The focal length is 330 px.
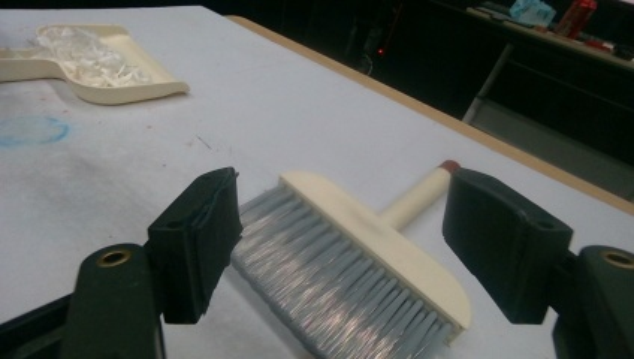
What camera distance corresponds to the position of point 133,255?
6.5 centimetres

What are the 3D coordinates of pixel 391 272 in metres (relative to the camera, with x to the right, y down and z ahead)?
(0.051, 0.064, 0.222)

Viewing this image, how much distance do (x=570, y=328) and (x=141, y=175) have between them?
0.26 meters

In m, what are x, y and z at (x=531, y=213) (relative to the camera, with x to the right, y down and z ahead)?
(0.048, 0.008, 0.071)

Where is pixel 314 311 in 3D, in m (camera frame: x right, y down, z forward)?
(-0.001, 0.077, 0.188)

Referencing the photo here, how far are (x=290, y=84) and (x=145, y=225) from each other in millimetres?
291

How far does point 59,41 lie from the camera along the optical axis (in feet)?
1.12

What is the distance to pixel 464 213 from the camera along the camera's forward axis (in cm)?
8.9

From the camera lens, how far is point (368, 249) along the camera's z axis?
0.23m

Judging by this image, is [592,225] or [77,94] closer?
[77,94]

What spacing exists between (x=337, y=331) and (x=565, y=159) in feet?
5.51

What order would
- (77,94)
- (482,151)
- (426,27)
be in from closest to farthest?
(77,94), (482,151), (426,27)

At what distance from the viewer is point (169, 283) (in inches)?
2.67

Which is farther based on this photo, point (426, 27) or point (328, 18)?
point (426, 27)

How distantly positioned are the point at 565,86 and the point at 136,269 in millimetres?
1732

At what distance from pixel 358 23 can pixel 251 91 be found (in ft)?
5.29

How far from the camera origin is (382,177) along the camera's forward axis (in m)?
0.32

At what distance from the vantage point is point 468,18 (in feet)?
3.32

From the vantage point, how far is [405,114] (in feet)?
1.48

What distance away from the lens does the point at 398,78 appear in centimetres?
195.8

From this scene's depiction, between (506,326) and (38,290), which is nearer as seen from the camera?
(38,290)

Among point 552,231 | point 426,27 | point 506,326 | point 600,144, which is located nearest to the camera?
point 552,231

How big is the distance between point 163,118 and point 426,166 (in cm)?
27.5
